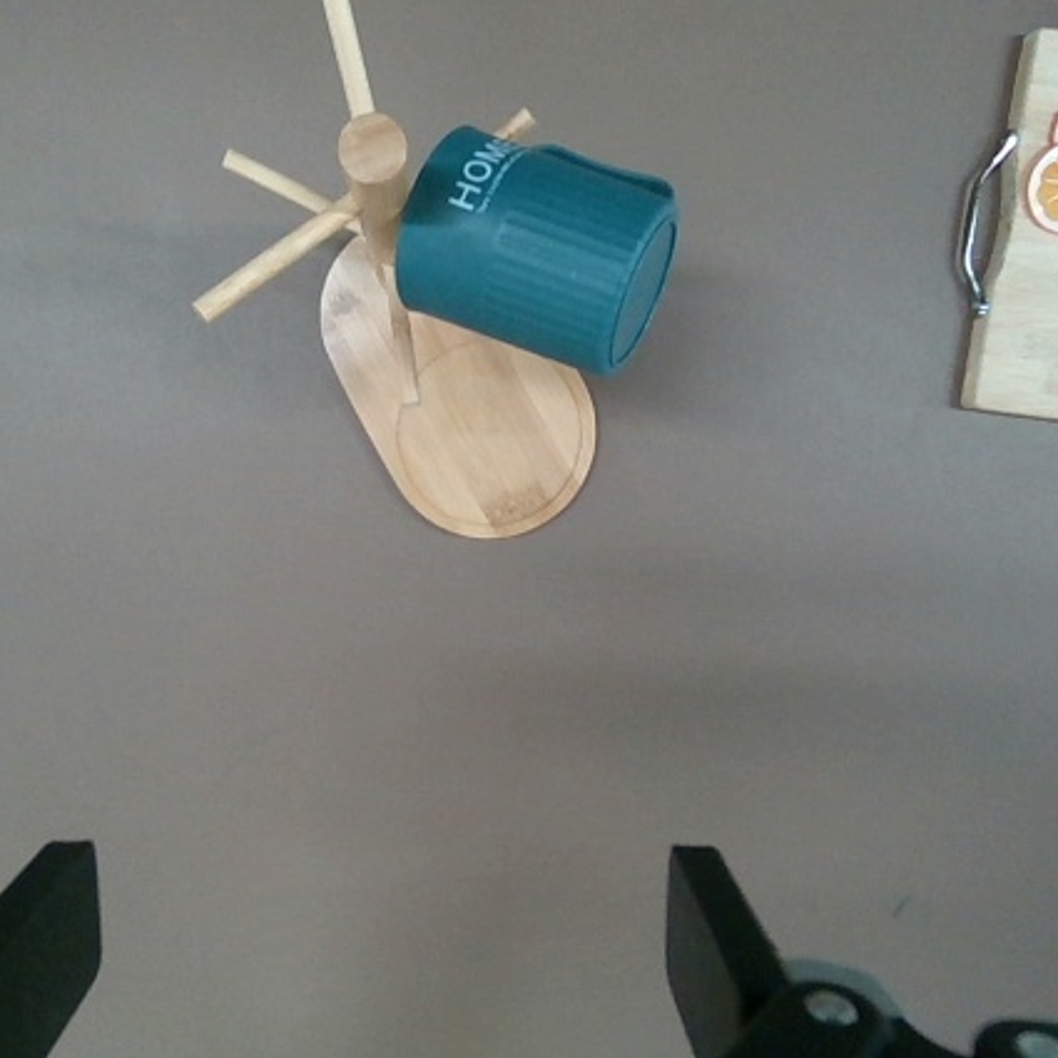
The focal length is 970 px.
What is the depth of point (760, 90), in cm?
61.6
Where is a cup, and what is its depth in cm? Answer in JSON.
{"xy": [538, 252], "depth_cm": 37.3}
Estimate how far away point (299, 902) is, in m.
0.669
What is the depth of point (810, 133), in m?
0.620
